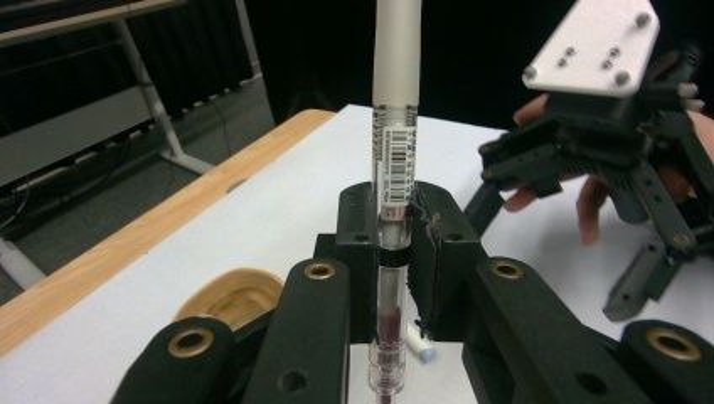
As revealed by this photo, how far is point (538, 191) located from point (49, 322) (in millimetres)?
449

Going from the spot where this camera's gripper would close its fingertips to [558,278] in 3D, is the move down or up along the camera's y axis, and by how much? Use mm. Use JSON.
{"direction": "down", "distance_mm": 58}

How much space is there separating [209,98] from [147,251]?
2204 millimetres

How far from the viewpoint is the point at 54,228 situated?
1468 mm

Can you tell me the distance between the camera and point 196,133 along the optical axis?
2032mm

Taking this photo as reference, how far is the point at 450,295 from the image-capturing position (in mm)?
78

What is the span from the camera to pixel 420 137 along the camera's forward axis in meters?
0.527

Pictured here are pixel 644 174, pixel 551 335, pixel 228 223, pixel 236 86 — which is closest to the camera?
pixel 551 335

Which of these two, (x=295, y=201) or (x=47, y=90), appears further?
(x=47, y=90)

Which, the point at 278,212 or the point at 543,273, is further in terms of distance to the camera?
the point at 278,212

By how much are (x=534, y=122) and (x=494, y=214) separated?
6.7 centimetres

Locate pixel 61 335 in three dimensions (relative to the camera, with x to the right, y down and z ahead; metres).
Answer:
(-0.256, 0.116, 0.315)

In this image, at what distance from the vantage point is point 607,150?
0.203 metres

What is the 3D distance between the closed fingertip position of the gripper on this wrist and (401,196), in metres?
0.027

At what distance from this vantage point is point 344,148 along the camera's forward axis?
52.0 centimetres

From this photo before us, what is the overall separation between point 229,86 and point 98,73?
1007 millimetres

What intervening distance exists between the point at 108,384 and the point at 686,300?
453mm

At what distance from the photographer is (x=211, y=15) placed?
87.24 inches

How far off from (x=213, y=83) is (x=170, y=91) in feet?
0.996

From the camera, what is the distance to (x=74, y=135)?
4.751 ft

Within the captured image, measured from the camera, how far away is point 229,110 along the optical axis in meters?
2.258

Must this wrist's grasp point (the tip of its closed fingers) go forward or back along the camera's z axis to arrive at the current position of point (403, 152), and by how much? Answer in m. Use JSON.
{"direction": "back", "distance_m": 0.029}

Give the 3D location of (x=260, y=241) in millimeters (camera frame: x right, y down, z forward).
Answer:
(-102, 41, 386)

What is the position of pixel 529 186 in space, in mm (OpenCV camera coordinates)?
(116, -11, 244)

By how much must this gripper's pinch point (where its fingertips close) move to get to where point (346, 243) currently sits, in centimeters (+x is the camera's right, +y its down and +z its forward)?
(-1.2, 0.1, -3.8)

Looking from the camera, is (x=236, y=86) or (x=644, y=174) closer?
(x=644, y=174)

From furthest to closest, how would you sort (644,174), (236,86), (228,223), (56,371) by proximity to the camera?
(236,86) → (228,223) → (56,371) → (644,174)
